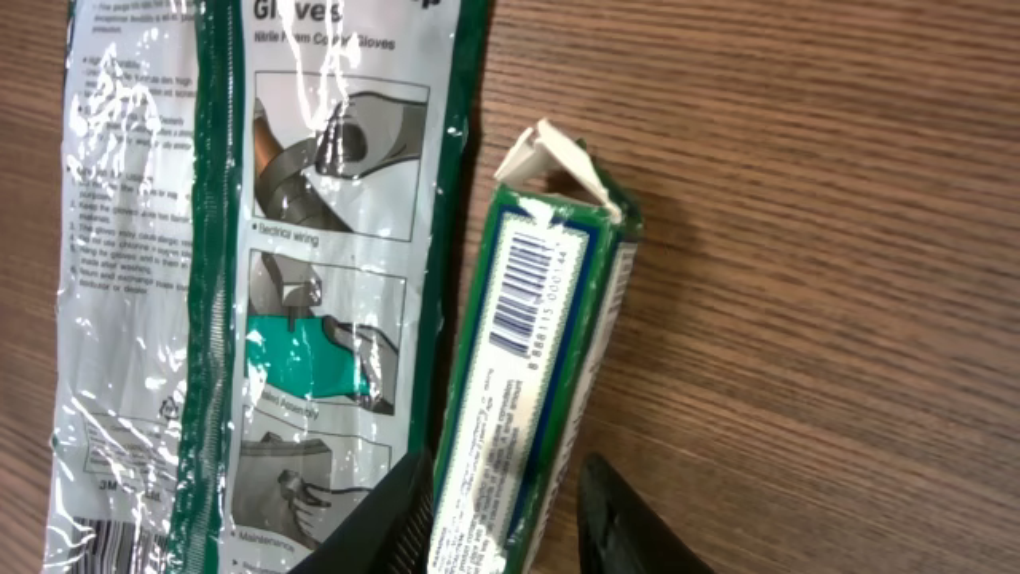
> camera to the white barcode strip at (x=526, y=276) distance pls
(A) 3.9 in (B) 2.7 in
A
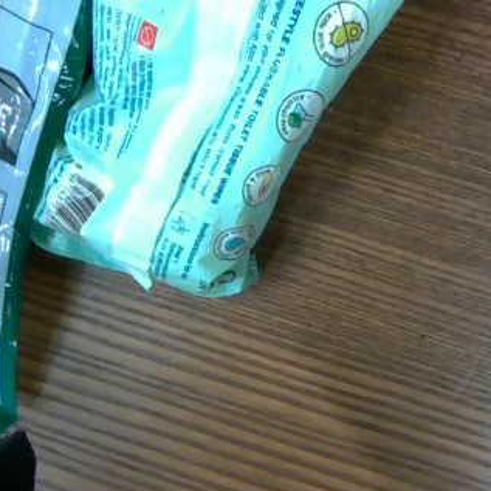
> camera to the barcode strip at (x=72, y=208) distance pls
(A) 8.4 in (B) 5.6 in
B
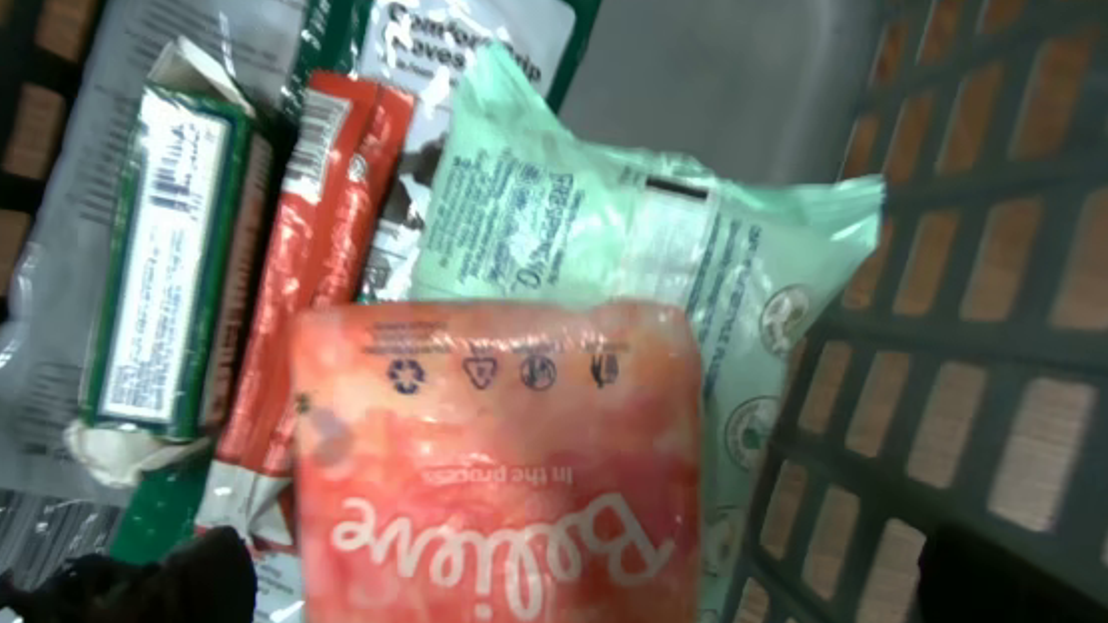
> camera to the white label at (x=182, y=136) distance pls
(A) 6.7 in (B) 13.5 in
A
